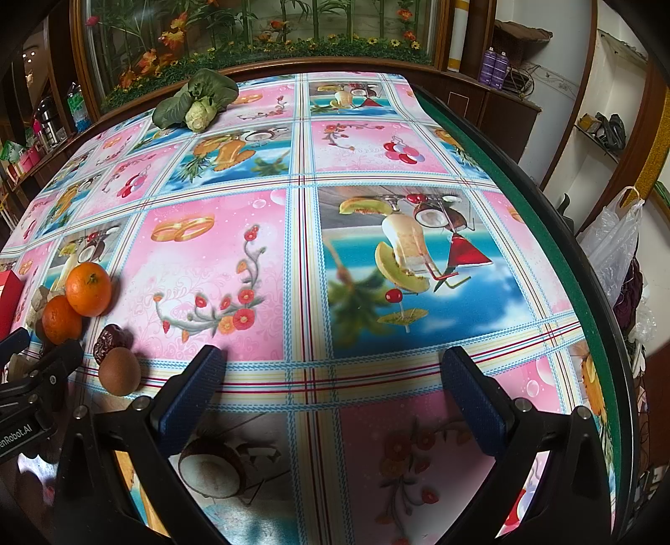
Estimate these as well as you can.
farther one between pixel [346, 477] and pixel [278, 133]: pixel [278, 133]
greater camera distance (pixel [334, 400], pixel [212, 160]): pixel [212, 160]
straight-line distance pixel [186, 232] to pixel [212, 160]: 0.100 m
